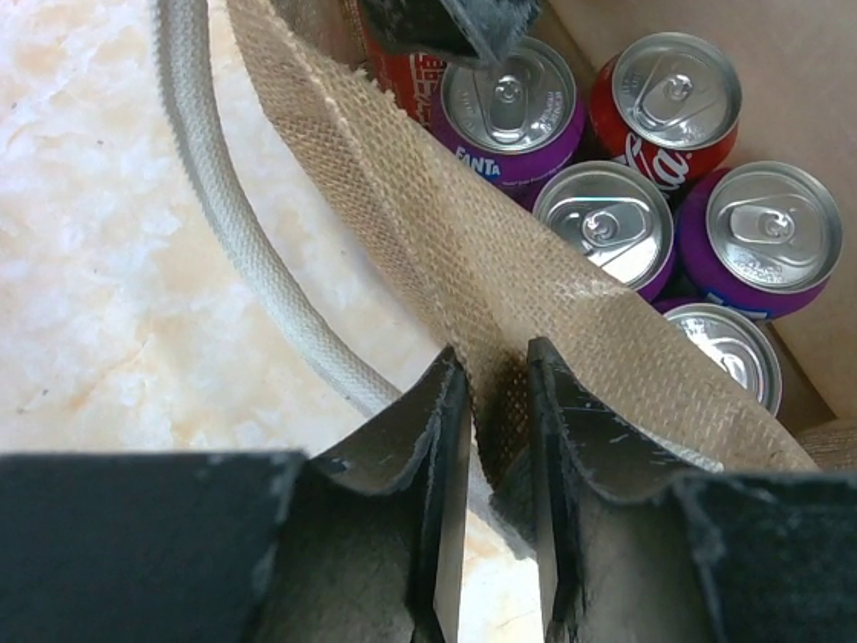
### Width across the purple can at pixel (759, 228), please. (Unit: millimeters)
60mm

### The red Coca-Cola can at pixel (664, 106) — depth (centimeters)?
23.9cm

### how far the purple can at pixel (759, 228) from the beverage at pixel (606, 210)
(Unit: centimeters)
6.0cm

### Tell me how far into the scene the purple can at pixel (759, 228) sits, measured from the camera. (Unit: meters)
0.230m

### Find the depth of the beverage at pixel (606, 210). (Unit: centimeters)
22.7cm

